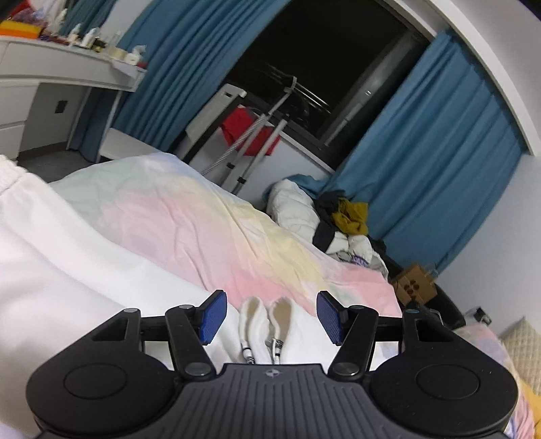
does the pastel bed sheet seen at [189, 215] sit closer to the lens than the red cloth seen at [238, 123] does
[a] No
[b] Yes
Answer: b
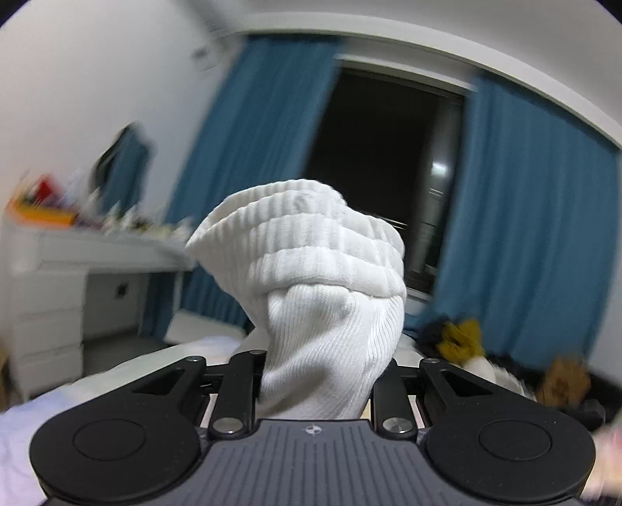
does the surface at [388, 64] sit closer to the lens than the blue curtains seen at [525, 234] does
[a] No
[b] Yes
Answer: a
